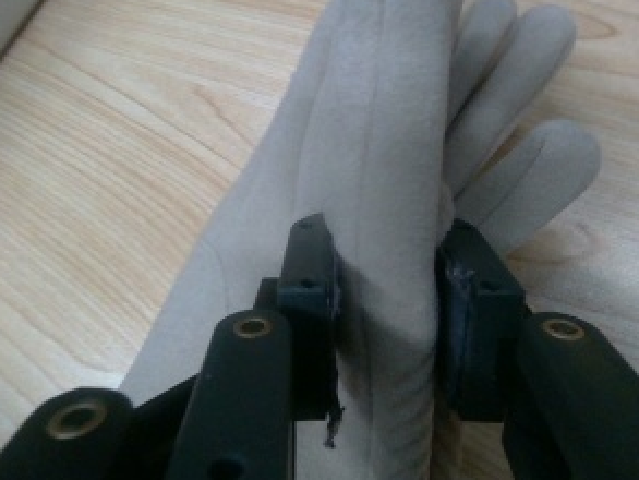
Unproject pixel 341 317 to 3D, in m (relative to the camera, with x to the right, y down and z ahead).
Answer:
(0.004, 0.015, 0.089)

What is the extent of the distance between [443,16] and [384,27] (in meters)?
0.01

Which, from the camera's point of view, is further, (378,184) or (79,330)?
(79,330)

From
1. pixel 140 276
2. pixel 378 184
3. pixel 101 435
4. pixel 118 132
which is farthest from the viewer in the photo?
pixel 118 132

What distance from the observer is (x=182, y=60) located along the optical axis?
0.591ft

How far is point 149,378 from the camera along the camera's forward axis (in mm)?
130

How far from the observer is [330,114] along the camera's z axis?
0.317 feet

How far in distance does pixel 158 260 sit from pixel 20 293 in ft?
0.18

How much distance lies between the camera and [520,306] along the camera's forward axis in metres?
0.07

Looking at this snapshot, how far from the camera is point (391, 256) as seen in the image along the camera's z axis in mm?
86

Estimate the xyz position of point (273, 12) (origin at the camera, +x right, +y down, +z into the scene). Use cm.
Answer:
(-1.7, -8.4, 17.4)

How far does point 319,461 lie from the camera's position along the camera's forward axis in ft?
0.31

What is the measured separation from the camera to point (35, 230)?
6.86 inches

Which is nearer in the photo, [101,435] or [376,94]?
[101,435]

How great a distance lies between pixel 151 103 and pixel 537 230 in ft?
0.46

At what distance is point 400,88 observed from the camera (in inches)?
3.46

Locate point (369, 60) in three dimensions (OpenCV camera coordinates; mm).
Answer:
(10, -35, 92)

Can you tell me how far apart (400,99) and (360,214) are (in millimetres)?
23

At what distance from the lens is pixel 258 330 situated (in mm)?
74

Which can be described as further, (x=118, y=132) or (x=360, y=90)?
(x=118, y=132)

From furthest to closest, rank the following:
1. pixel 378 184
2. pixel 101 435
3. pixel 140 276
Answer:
pixel 140 276 → pixel 378 184 → pixel 101 435

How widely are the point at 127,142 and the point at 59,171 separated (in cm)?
3.0

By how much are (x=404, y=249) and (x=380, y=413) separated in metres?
0.03
